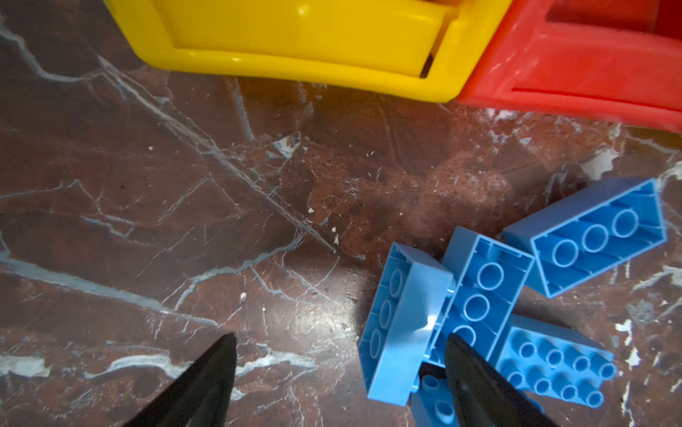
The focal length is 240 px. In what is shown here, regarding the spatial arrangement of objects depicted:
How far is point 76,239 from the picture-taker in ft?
0.40

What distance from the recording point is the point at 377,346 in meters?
0.12

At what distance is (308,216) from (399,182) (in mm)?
52

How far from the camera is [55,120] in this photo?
0.372ft

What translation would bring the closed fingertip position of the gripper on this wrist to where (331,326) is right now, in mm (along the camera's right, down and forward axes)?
(-4, 10, 43)

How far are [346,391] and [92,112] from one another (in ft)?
0.63

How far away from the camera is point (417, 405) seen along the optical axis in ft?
0.45

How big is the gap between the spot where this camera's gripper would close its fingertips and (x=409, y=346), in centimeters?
3.5

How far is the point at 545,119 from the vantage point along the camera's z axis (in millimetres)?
128

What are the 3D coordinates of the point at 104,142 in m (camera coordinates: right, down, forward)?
(-0.114, -0.032, 0.116)

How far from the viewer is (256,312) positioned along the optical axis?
0.438 ft

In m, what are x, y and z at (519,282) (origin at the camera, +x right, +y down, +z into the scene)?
(0.086, 0.032, 0.115)

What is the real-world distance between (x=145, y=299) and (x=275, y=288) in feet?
0.23

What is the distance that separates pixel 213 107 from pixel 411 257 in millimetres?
115

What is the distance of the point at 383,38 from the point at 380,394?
0.447 ft

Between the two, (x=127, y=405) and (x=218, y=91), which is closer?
(x=218, y=91)

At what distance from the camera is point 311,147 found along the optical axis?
0.12 meters

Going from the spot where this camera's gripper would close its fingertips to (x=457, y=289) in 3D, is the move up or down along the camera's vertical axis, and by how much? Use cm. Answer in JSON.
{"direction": "up", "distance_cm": 1.7}

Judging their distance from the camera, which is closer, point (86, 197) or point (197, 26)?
point (197, 26)

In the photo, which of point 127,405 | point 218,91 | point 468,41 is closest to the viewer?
point 468,41

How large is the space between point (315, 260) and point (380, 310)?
0.04 meters

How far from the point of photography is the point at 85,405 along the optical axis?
13.5 cm

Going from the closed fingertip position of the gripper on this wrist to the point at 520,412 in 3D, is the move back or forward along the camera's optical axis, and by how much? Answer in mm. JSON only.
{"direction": "back", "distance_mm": 35}

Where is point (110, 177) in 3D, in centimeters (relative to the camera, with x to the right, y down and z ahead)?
(-11.4, -1.6, 11.9)

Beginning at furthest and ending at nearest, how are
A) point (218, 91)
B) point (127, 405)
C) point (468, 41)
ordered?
point (127, 405)
point (218, 91)
point (468, 41)

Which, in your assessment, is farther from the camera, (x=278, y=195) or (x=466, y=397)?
(x=278, y=195)

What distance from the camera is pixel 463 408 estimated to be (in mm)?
81
